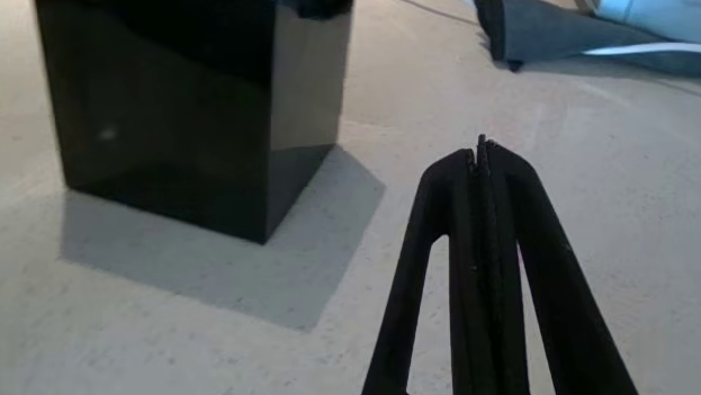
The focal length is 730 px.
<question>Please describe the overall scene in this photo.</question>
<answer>A black gripper with its fingers closed points over a pale, slightly speckled surface. A glossy black box-shaped object stands at the upper left and casts a shadow. At the upper right there is some dark material with a white cable and part of a light blue object.</answer>
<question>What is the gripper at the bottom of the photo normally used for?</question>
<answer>It is used for grasping and holding objects so the robot can pick them up and move them.</answer>
<question>Which sits in front relative to the camera, the point at 621,238 or the point at 158,93?</question>
<answer>point at 158,93</answer>
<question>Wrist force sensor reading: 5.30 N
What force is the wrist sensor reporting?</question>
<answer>The wrist sensor is reporting a force of 5.30 N.</answer>
<question>I'm trying to figure out if the point at 428,146 or the point at 52,319 is closer to the camera. Which?</question>
<answer>point at 52,319</answer>
<question>Which of these two is further from the camera: the black tissue box at pixel 190,51, the point at 584,81?</question>
<answer>point at 584,81</answer>
<question>how far behind the point at 114,124, depth-wise, is the point at 581,84 in centimetres? Number only.</question>
<answer>21.5</answer>
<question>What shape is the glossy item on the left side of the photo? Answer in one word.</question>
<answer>Boxy</answer>
